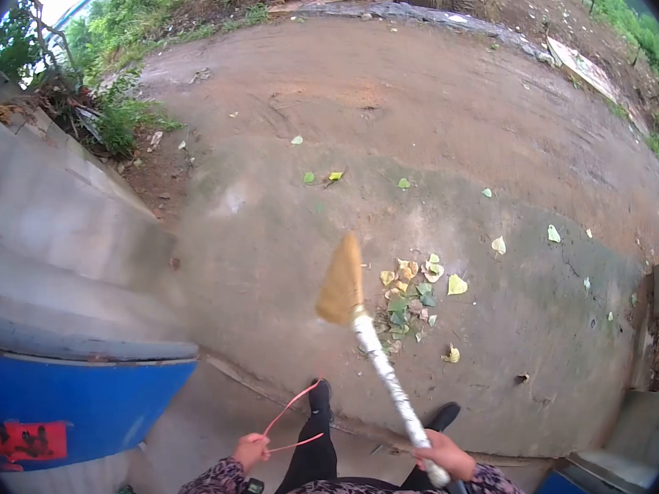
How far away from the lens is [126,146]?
159.3 centimetres

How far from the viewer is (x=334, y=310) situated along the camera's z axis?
86.5 centimetres

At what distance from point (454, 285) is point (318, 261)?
67.3 cm

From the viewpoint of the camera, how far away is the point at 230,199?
4.880ft

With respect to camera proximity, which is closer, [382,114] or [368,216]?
[368,216]

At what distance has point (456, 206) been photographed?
131.6cm

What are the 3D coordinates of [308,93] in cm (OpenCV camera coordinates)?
(-15.9, -120.1, 179.3)

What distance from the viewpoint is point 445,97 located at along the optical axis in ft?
4.961

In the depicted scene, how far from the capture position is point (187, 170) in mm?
1680

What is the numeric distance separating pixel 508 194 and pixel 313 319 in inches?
52.65

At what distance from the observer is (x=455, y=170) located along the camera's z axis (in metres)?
1.395

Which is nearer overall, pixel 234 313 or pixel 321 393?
pixel 321 393

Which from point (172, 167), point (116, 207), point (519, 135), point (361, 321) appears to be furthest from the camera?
point (172, 167)

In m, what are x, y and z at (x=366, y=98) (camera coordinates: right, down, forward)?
(0.268, -1.076, 1.668)

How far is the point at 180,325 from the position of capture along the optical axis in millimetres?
1210

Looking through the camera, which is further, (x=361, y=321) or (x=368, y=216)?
(x=368, y=216)

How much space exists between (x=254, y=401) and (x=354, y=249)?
3.296ft

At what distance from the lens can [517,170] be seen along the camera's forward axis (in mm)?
1340

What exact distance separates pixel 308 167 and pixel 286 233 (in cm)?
44.7

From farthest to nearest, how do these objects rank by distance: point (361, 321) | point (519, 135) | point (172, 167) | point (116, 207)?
point (172, 167)
point (519, 135)
point (116, 207)
point (361, 321)

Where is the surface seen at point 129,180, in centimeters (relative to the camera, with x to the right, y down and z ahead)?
(-175.1, -59.0, 174.8)

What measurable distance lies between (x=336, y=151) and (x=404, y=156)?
417mm

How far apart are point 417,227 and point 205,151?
1.563 metres
